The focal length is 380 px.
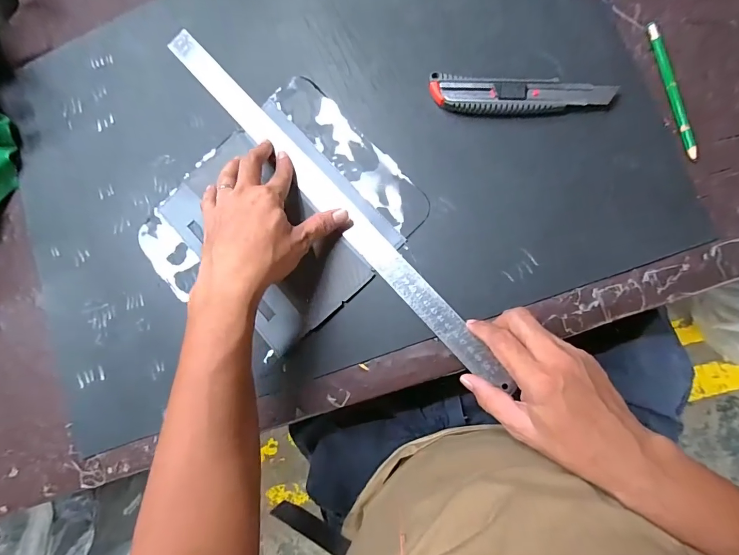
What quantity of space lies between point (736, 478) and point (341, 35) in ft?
4.565

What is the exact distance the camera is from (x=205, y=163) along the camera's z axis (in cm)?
41.7

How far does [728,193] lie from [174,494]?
52.1cm

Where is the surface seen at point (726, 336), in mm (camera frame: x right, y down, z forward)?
(857, 142, 902)

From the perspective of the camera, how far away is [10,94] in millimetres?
463

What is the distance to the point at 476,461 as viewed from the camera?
12.72 inches

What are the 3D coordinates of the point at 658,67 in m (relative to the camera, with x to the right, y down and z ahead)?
(0.275, -0.199, 0.358)

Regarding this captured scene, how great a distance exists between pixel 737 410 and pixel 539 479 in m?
1.146

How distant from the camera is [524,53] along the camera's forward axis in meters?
0.371

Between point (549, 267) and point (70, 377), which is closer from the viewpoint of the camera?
point (549, 267)

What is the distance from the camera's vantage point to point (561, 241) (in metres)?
0.357

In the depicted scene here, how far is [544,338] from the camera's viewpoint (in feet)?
0.990

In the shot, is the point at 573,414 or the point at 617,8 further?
the point at 617,8

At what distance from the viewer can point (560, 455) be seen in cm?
28.2

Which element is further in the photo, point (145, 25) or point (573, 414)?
point (145, 25)

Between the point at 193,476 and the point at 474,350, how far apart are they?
0.826ft

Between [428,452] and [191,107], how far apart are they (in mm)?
457

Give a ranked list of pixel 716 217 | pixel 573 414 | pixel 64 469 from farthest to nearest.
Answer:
pixel 64 469 → pixel 716 217 → pixel 573 414

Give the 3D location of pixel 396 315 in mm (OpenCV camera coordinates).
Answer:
(27, 38, 374)

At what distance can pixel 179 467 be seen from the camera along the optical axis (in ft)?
0.883

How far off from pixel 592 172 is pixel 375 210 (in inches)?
8.28

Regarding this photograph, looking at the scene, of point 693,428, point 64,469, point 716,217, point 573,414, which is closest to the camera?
point 573,414

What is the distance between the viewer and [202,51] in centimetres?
43.2
